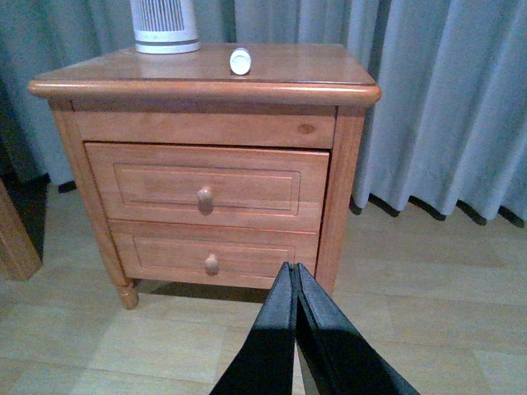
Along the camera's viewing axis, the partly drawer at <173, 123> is 47.8 centimetres out.
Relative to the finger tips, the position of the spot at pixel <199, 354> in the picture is lower.
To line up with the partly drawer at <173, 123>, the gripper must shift left.
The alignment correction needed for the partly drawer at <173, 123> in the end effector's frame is 14.1 centimetres left and 7.1 centimetres down.
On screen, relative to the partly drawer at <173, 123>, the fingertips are lower.
